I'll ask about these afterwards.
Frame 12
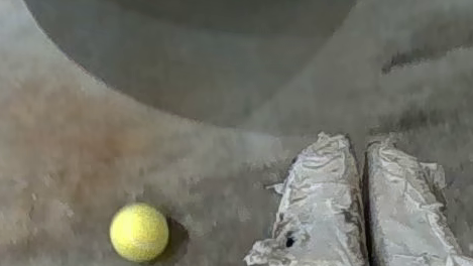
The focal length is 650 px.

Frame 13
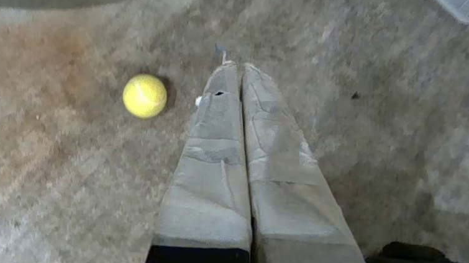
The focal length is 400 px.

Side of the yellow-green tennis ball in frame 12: left.
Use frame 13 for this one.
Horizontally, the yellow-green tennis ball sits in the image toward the left.
